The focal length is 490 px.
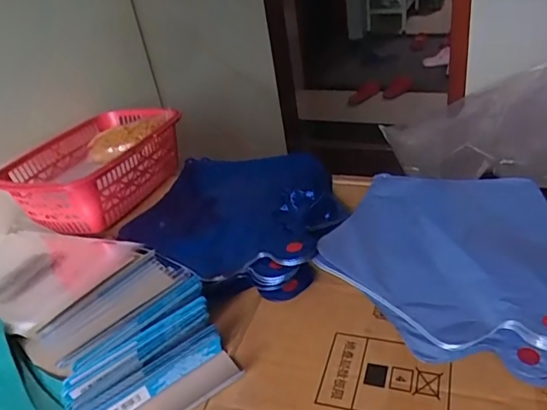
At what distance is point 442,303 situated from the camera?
0.394m

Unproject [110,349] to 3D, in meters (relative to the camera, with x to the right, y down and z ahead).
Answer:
(-0.120, 0.108, 0.375)

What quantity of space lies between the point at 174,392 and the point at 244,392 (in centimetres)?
5.2

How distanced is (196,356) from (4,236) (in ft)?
1.222

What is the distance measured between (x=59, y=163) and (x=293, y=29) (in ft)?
6.638

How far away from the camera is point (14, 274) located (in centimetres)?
52.5

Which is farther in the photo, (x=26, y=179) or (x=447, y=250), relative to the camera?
(x=26, y=179)

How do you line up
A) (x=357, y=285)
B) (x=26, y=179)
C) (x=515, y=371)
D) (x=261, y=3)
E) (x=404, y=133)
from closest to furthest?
(x=515, y=371)
(x=357, y=285)
(x=26, y=179)
(x=261, y=3)
(x=404, y=133)

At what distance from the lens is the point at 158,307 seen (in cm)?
40.1

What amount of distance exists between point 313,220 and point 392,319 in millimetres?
142

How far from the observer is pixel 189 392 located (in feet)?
1.208

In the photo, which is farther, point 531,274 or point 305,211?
point 305,211

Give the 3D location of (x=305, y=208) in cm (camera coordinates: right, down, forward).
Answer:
(3.5, 0.3, 51.8)

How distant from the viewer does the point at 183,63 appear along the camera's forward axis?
1.504 metres

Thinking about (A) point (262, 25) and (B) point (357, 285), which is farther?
(A) point (262, 25)

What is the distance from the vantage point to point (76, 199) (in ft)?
1.789

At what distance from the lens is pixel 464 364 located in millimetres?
349

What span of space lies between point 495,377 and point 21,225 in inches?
21.78

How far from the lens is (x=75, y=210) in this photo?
0.556 meters

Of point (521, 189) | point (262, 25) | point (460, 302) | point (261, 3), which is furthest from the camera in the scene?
point (262, 25)

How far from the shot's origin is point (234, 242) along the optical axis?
1.690ft

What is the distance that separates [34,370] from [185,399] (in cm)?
13.5

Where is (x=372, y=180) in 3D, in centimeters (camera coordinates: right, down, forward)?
(11.9, -3.0, 57.8)
